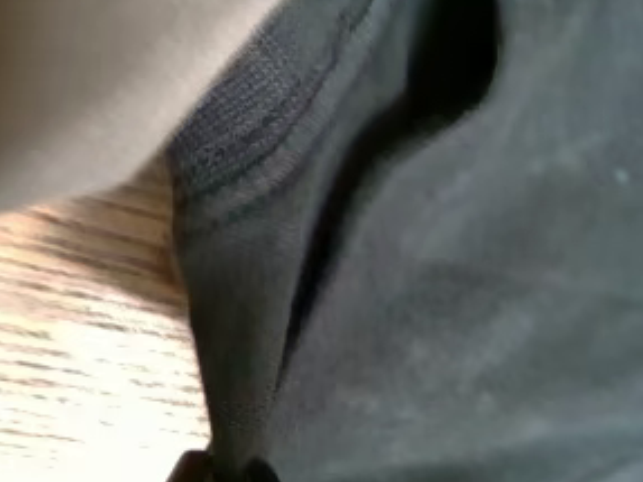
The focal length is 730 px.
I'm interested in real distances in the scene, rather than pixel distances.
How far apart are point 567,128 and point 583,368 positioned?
0.207ft

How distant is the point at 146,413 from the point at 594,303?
0.106 m

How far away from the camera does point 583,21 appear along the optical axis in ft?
0.469

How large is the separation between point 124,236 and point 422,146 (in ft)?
0.187

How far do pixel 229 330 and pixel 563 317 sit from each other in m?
0.083

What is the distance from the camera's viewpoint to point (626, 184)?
0.555ft

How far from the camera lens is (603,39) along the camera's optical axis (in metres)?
0.148

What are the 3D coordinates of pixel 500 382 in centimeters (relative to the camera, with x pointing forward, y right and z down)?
(17.6, 4.1, 3.3)

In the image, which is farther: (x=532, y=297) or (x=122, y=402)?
(x=532, y=297)

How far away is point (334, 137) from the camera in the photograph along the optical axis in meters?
0.133

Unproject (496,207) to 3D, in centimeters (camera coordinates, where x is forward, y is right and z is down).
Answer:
(15.7, 3.6, -0.7)

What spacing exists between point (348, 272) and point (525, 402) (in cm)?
6.4

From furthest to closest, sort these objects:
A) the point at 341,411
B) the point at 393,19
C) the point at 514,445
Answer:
the point at 514,445
the point at 341,411
the point at 393,19

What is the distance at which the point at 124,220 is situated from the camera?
0.403 ft

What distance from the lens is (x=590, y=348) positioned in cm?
18.3

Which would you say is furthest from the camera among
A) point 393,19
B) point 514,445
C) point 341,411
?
point 514,445

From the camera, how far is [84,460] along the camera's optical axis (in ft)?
0.468

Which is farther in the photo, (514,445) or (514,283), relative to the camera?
(514,445)

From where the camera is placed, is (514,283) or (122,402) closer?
(122,402)

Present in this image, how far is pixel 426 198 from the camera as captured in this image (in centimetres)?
14.7

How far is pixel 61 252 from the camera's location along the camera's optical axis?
12.1 cm

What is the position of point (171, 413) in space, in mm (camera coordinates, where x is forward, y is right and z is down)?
(144, -30, 35)

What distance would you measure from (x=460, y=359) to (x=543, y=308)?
0.89 inches
